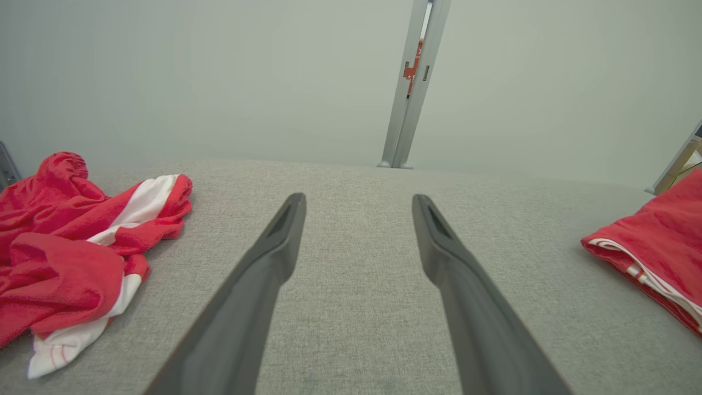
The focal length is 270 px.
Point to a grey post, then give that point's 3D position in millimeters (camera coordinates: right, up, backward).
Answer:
[411,83], at (148, 257, -648)

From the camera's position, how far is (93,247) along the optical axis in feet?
0.597

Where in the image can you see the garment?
(657, 241)

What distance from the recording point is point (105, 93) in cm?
58.0

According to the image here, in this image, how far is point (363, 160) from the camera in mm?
738

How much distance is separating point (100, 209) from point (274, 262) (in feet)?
0.764

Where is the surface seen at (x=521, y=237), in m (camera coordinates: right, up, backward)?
(0.195, -0.056, -0.303)

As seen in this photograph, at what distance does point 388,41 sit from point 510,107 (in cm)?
37.4

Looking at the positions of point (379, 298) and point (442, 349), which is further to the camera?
point (379, 298)

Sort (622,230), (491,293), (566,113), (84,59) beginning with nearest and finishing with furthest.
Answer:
(491,293)
(622,230)
(84,59)
(566,113)

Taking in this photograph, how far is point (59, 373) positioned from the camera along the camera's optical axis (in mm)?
144

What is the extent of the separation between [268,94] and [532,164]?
2.558 feet

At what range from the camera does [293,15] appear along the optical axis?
0.546 m

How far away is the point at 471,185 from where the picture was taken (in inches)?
16.28

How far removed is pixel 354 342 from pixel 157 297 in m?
0.147

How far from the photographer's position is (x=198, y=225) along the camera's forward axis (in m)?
0.258

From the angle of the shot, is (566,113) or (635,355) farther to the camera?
(566,113)

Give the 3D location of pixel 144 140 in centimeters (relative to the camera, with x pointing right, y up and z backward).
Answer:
(-50.6, 11.9, -64.5)

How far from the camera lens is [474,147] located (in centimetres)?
75.4
